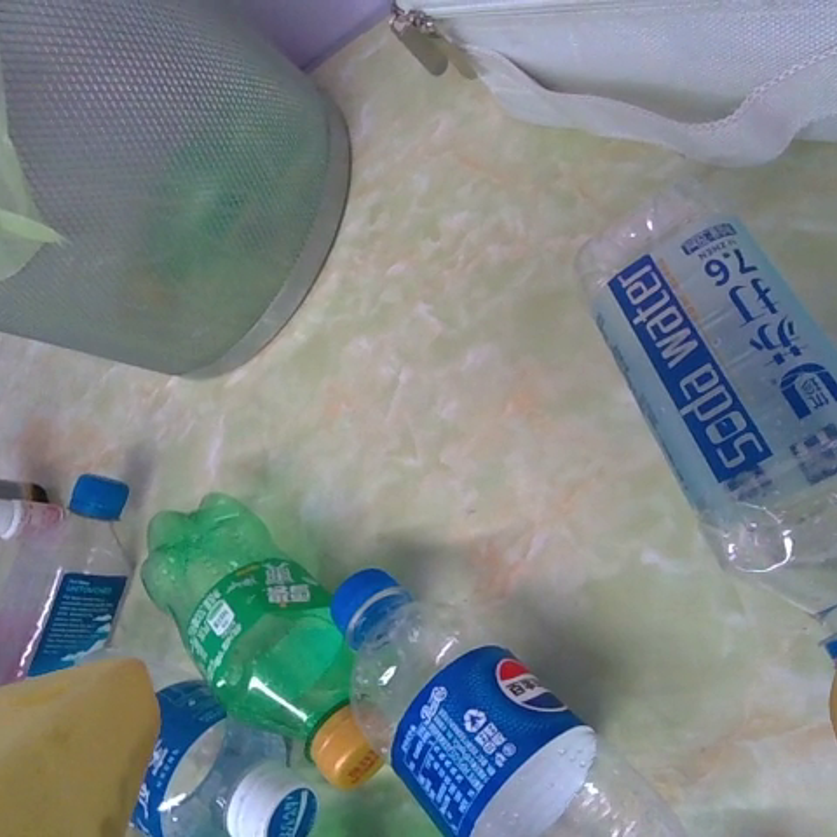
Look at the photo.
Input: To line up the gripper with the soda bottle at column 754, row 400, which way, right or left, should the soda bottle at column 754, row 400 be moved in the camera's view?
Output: Left.
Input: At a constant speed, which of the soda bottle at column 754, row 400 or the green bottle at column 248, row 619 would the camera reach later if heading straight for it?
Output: The green bottle.
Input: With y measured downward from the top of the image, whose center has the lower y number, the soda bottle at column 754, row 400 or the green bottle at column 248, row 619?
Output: The soda bottle.
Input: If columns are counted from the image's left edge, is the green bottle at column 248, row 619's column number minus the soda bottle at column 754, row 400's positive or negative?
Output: Negative.
